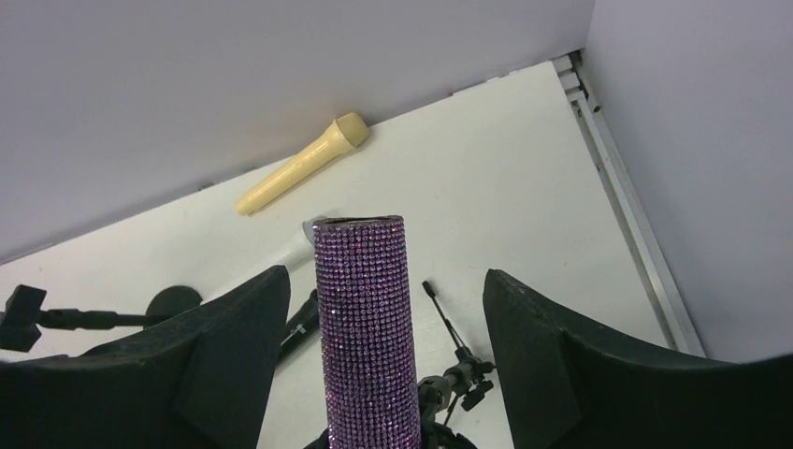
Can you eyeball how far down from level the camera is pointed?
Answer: 68 degrees
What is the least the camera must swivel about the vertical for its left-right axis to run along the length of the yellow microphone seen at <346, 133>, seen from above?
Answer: 29 degrees
